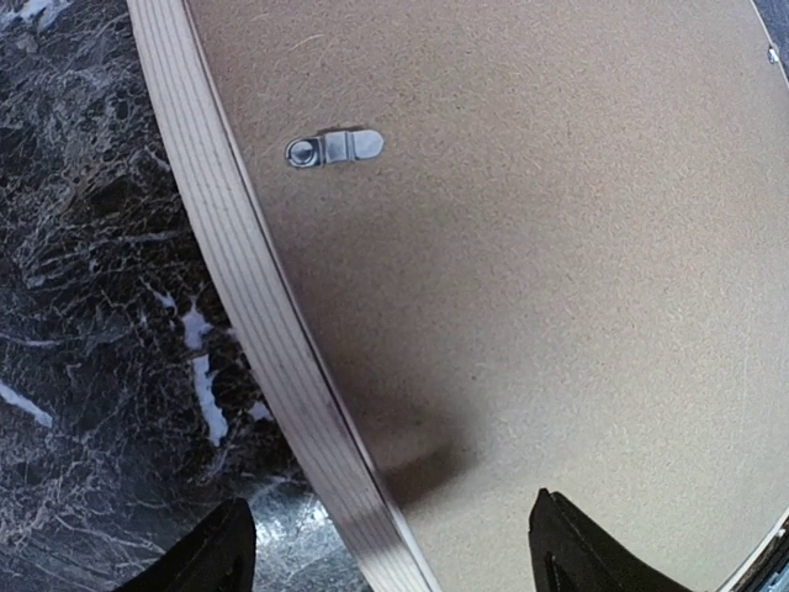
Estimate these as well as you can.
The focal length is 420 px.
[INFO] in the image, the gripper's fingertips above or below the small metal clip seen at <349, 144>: Below
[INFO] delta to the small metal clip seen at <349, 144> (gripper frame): Left: 11 millimetres, up: 81 millimetres and forward: 46 millimetres
